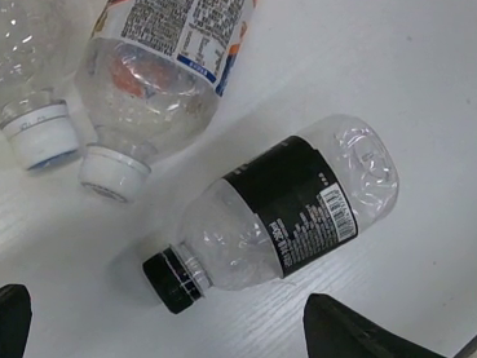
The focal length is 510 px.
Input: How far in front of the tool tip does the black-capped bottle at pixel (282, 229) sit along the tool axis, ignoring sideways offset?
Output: About 75 millimetres.
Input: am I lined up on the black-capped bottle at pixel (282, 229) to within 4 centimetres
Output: No
